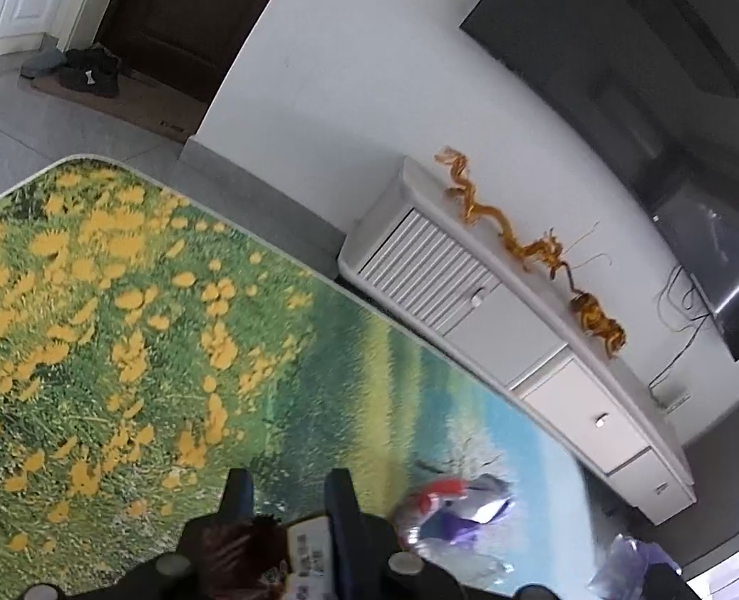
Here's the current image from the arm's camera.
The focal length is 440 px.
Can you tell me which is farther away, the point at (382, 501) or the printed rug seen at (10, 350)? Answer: The point at (382, 501).
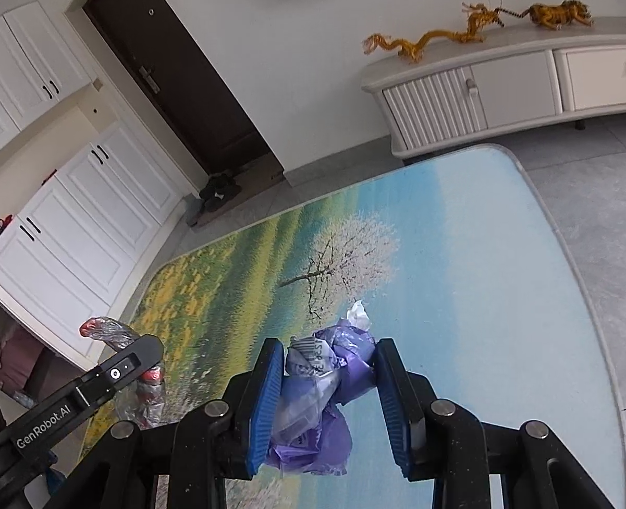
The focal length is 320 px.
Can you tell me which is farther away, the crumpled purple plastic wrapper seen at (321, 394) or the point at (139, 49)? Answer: The point at (139, 49).
